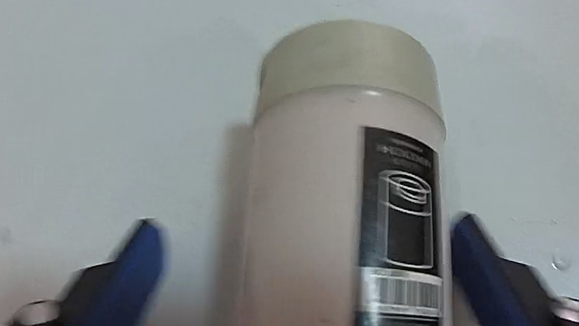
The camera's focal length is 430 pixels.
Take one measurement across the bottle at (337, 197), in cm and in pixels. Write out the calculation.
Actual size ≈ 4.2 cm
Opposite edges: (248, 197), (441, 197)
Apparent size = 441 − 248 = 193 px
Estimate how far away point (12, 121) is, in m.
0.12
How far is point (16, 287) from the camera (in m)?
0.09
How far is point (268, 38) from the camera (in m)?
0.15
